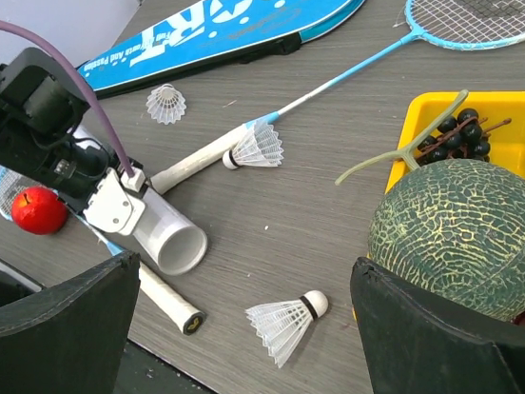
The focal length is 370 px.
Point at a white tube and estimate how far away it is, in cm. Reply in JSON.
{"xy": [173, 241], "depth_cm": 44.1}
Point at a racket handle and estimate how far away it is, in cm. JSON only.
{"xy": [179, 310], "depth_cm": 42.3}
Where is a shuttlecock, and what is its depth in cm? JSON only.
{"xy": [281, 324], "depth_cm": 34.9}
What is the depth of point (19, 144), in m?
0.355
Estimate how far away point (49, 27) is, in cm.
81.0
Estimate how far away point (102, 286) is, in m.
0.112
